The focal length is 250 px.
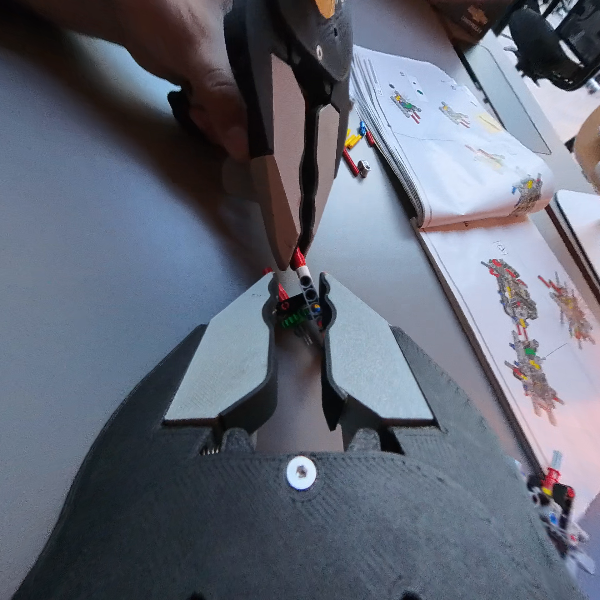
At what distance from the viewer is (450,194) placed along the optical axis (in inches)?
9.96

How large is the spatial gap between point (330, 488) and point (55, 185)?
21.4 centimetres

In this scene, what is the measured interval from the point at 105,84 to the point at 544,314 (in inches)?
17.32

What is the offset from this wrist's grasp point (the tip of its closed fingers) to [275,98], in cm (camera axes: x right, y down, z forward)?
(-1.1, -8.1, -3.5)

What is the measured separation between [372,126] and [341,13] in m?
0.14

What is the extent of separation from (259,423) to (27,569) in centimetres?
12.5

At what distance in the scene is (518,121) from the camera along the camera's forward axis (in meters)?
0.41

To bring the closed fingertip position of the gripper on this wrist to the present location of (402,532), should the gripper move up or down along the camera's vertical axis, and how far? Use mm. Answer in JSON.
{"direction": "down", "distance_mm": 53}

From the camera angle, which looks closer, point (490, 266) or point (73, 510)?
point (73, 510)

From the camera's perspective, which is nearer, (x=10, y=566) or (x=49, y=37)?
(x=10, y=566)

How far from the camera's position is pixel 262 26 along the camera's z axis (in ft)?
0.35

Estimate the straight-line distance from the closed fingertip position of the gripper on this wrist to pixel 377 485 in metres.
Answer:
0.12

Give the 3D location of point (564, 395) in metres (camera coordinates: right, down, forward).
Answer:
(0.242, 0.087, 0.230)

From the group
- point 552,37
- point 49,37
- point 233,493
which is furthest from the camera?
point 552,37

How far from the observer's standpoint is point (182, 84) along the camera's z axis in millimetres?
161

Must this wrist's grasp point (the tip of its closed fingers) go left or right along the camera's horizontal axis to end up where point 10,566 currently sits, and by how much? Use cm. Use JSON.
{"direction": "left", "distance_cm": 11.4}

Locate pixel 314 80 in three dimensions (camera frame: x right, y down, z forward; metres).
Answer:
(0.008, -0.126, 0.144)

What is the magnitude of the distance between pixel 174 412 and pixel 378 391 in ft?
0.18

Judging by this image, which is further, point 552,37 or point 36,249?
point 552,37

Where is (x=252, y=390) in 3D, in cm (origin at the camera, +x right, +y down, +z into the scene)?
(-1.3, 2.5, 7.0)

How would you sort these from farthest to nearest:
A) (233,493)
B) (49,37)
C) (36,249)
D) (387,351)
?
(49,37)
(36,249)
(387,351)
(233,493)

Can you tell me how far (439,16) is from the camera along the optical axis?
45.4cm

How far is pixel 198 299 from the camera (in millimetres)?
158

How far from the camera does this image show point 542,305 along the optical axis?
0.861 feet

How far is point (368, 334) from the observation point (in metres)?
0.09

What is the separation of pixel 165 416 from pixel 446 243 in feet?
0.88

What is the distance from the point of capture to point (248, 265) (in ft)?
0.58
